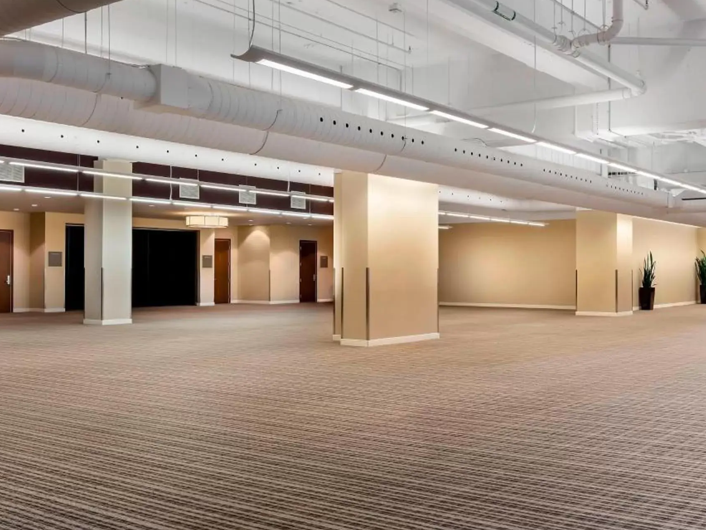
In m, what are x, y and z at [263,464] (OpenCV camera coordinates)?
(-0.57, 1.27, 5.52)

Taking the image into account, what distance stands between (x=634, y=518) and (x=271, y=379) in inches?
222

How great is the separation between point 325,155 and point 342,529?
780 cm

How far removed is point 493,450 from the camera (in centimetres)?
583

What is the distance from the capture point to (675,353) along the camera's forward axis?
12.1m

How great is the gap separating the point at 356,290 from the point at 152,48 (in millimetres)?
4845

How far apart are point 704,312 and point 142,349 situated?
55.7 ft

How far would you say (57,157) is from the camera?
16847 mm

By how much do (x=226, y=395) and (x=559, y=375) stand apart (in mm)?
3857

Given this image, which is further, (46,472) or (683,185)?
(683,185)

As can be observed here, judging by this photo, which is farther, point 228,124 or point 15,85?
point 228,124

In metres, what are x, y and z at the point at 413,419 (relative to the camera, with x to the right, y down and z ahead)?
(0.51, 1.27, 6.98)

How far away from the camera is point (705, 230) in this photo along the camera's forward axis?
3107 cm

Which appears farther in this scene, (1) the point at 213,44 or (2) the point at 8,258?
(2) the point at 8,258

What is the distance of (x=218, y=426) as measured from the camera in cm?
677

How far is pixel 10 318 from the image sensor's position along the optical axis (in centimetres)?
2147

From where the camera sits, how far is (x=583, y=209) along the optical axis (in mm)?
21765

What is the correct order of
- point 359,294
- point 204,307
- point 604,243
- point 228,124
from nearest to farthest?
point 228,124 < point 359,294 < point 604,243 < point 204,307

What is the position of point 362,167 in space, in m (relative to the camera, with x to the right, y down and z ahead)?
(0.15, -1.43, 12.22)

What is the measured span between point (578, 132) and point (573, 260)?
46.8 ft

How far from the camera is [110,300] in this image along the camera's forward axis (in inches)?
735

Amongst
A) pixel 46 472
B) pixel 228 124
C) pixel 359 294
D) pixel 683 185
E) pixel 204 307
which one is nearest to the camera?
pixel 46 472

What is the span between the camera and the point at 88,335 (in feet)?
52.5
